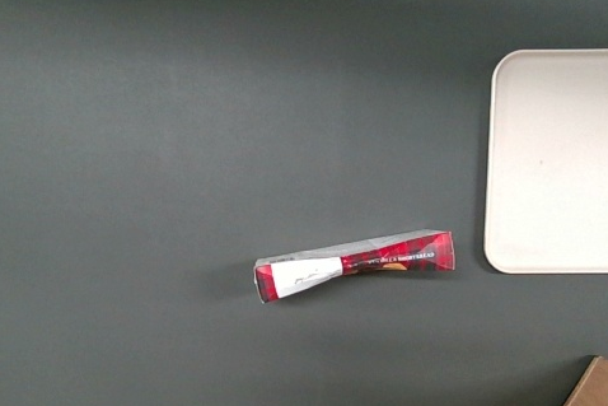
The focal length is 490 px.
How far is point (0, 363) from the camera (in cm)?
66.2
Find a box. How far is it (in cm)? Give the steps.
Location: (355, 265)
Opposite edges: (253, 282), (453, 247)
Size in pixels = sqrt((453 - 253)^2 + (282 - 247)^2) = 203 px
Real size: about 21.5 cm
Distance from the camera = focal length * real size / size in pixels = 490 * 21.5 / 203 = 51.9 cm
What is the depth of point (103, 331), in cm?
65.1
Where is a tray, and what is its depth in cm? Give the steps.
Location: (578, 157)
Opposite edges: (574, 50), (574, 273)
Size in pixels = 273 - 50 = 223 px
Real size: about 26.8 cm
Distance from the camera = focal length * real size / size in pixels = 490 * 26.8 / 223 = 58.9 cm
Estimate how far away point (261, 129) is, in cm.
60.9
